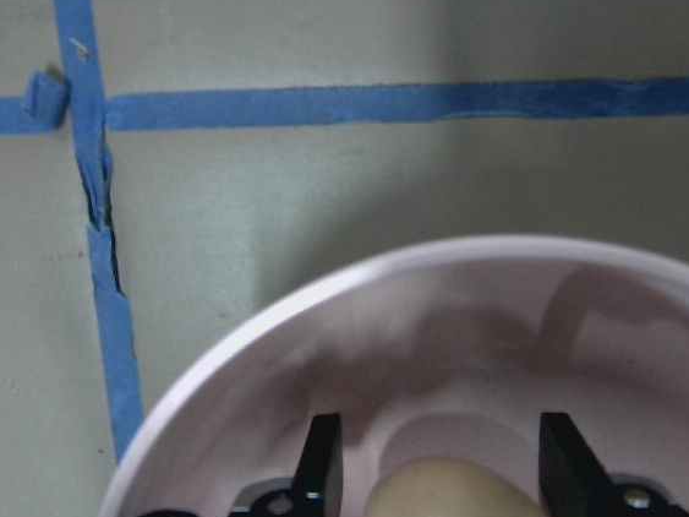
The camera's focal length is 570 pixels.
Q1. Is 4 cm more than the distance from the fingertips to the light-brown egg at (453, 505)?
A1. Yes

